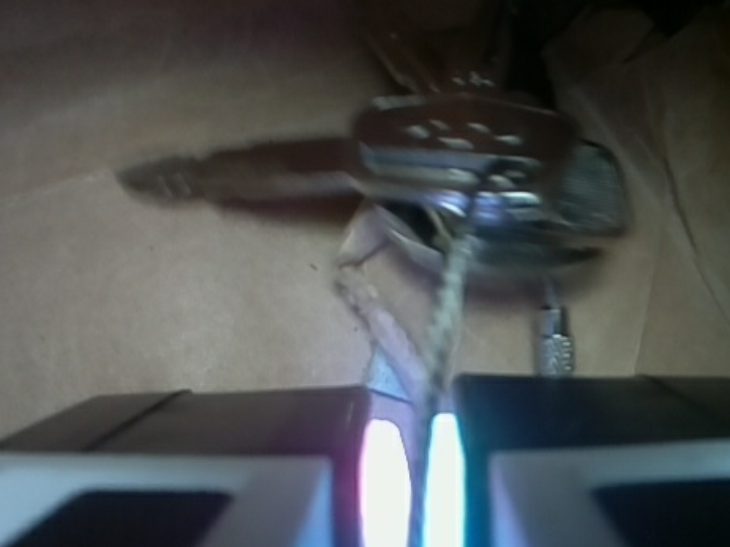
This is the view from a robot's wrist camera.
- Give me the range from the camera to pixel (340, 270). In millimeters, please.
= 78
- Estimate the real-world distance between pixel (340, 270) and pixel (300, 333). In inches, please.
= 0.4
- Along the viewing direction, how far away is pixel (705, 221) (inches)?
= 3.2
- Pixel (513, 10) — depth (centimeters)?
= 8.8
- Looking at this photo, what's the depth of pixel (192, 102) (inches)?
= 3.3
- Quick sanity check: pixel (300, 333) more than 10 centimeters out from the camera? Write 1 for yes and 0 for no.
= 0
